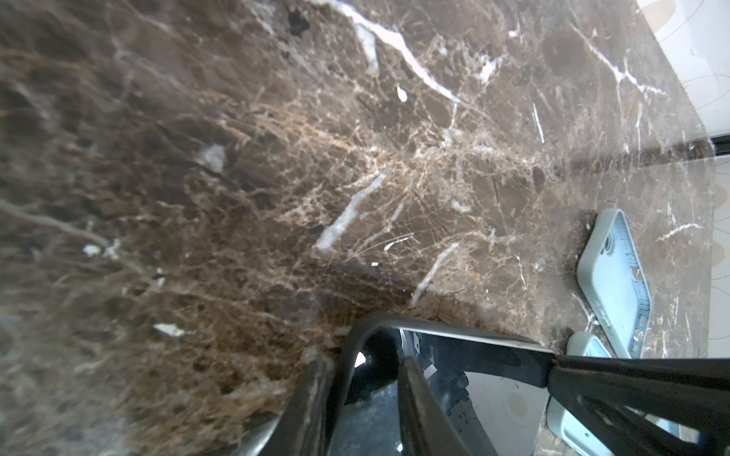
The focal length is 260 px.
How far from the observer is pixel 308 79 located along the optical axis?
0.10 meters

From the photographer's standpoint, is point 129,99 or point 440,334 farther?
point 440,334

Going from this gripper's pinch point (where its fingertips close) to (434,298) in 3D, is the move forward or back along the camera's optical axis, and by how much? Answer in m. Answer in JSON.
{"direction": "forward", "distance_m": 0.035}

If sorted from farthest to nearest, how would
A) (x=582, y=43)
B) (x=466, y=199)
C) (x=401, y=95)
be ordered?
(x=582, y=43), (x=466, y=199), (x=401, y=95)

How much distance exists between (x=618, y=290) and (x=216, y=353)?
332 millimetres

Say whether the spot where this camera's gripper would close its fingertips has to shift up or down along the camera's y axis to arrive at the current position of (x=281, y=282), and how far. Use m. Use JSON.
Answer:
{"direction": "up", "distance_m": 0.032}

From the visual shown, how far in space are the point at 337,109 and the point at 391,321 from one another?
84 millimetres

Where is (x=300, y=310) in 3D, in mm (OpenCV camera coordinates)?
(-23, 29, 95)

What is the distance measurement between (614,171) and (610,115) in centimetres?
4.9

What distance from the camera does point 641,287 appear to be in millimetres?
263

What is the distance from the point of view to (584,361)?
14.6 cm

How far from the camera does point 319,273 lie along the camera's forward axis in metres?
0.10

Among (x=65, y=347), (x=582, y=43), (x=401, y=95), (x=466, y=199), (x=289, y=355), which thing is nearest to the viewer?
(x=65, y=347)

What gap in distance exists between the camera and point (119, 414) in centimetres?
7.0

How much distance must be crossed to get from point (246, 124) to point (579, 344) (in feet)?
0.83

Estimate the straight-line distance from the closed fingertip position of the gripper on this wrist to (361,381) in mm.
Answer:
10

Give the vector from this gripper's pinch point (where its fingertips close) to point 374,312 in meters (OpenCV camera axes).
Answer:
(0.006, -0.017, 0.017)

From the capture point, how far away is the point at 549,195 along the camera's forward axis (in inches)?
7.24

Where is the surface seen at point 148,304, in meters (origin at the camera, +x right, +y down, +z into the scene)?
(-0.061, 0.021, 0.073)

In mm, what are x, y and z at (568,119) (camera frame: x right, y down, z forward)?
(160, -78, 198)

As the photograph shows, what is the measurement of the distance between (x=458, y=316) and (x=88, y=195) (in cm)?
15.2

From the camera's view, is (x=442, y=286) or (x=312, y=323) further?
(x=442, y=286)

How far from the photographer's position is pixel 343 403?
0.09m

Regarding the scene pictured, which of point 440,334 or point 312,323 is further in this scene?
point 440,334

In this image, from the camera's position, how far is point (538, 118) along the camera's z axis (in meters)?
0.18

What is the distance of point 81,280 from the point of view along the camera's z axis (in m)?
0.07
